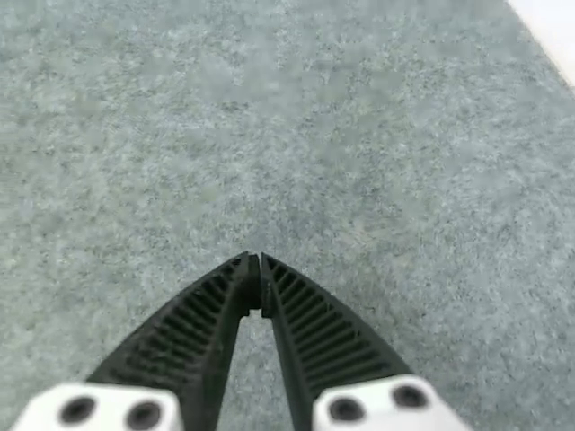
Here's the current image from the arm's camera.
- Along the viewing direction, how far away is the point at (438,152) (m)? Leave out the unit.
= 0.217
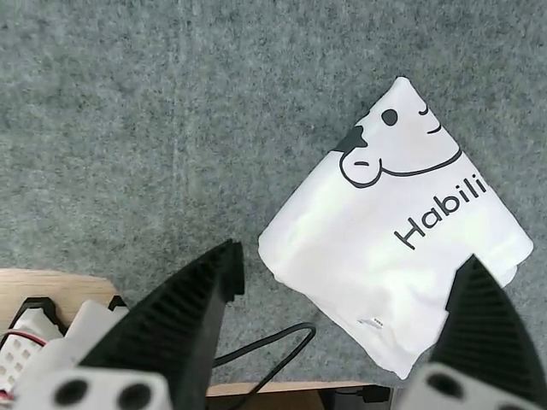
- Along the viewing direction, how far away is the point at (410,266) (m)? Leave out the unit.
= 0.272
